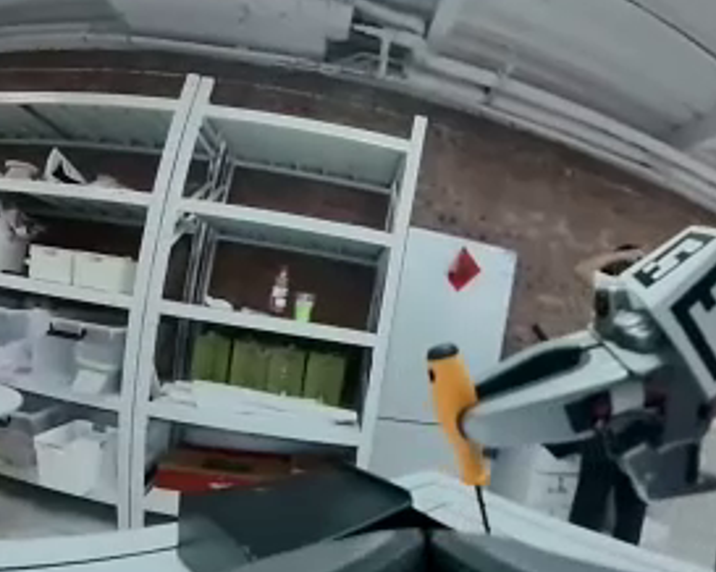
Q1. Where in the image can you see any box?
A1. x=292, y=515

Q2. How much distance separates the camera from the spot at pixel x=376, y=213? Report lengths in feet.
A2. 7.7ft

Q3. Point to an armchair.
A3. no armchair visible

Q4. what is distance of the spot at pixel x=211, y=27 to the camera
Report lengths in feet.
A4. 6.9ft

